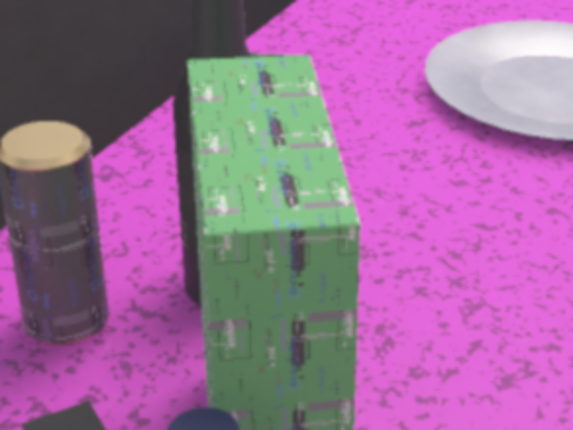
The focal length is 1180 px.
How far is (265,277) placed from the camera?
49.4 cm

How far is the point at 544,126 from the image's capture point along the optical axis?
0.974 meters

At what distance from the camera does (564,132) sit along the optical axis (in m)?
0.960

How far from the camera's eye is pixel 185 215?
0.761 meters
